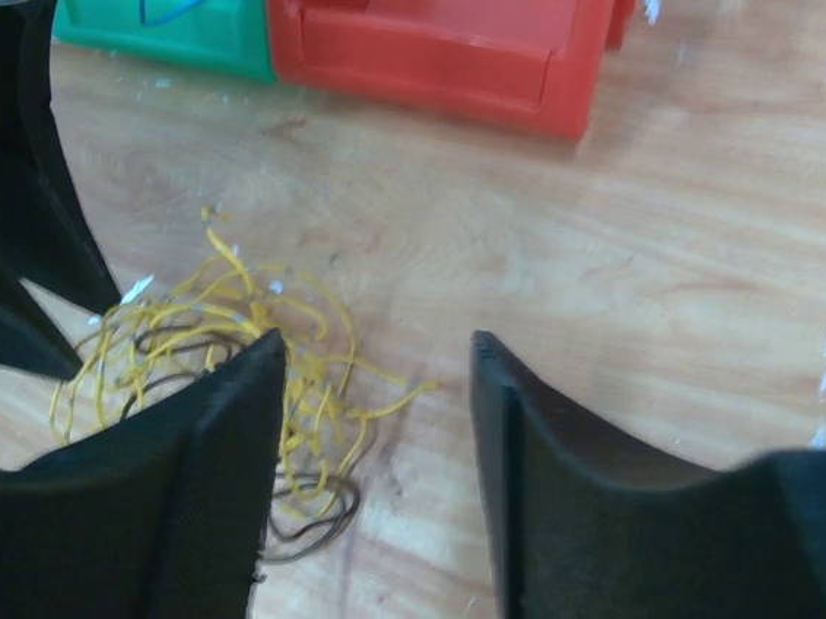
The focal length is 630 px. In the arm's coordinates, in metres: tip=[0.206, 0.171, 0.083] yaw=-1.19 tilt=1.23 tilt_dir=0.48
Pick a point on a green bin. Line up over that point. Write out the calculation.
Green bin: at (216, 38)
Where the gripper would land: (445, 393)
Error right in the picture ≈ -0.081 m
Error up in the picture ≈ 0.135 m
Picture right, in the arm's axes = (cos(yaw), sin(yaw)) = (cos(-1.19), sin(-1.19)) = (0.372, -0.928)
Picture up, in the arm's axes = (-sin(yaw), cos(yaw)) = (0.928, 0.372)
Move = error right · picture right + error up · picture up = -0.081 · (0.372, -0.928) + 0.135 · (0.928, 0.372) = (0.095, 0.125) m
Target = tip + move = (0.206, 0.171) + (0.095, 0.125) = (0.301, 0.296) m
Distance to move = √(0.095² + 0.125²) = 0.157 m
Lined up already (within 0.02 m)? 0.157 ≥ 0.02, so no
